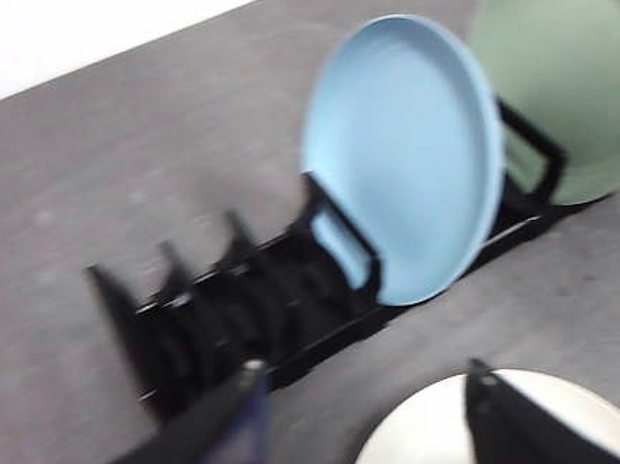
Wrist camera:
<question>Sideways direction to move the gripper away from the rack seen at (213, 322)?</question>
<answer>Right.</answer>
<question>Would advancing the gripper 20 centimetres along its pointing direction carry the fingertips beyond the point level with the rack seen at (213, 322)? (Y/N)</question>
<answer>N.</answer>
